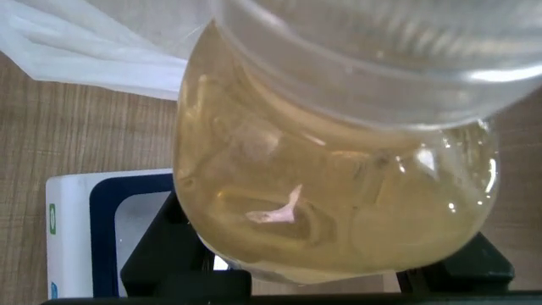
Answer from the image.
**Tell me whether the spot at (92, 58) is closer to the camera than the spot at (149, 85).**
Yes

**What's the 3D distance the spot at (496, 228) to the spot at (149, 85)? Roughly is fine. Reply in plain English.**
My estimate is 389 mm.

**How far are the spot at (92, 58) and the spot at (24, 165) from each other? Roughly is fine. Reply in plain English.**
I'd say 83 mm.

